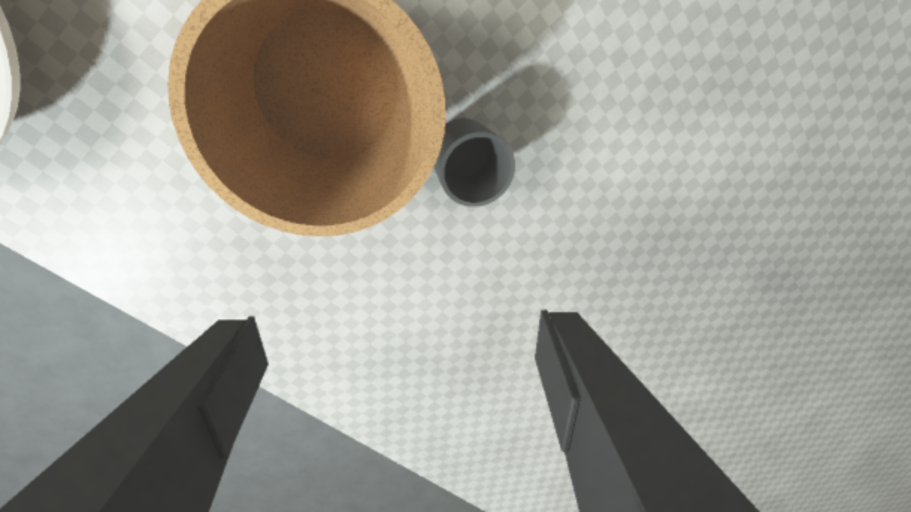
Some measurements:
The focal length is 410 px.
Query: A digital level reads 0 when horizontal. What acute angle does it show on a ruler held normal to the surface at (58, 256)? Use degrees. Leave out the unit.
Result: 90
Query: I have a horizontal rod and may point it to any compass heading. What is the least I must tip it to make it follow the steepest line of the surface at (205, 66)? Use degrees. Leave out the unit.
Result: 88
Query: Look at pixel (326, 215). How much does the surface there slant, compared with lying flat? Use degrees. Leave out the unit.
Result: 89
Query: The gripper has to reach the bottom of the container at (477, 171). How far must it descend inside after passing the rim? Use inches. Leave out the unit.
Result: 1.4
